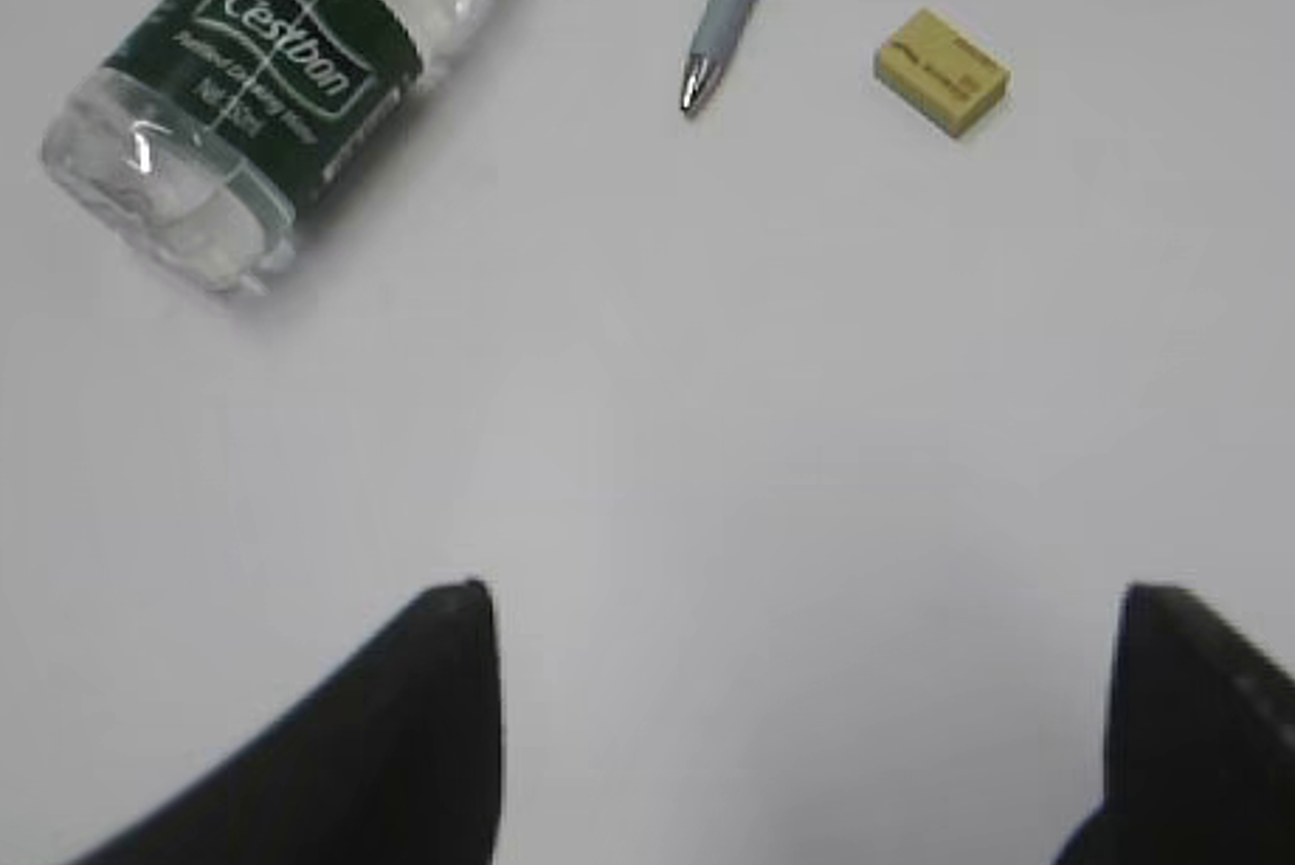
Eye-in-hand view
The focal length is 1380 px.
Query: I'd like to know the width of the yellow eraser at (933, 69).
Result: About 23 mm.
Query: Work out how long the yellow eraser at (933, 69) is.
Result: About 33 mm.
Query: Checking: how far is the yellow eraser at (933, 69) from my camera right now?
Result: About 378 mm.
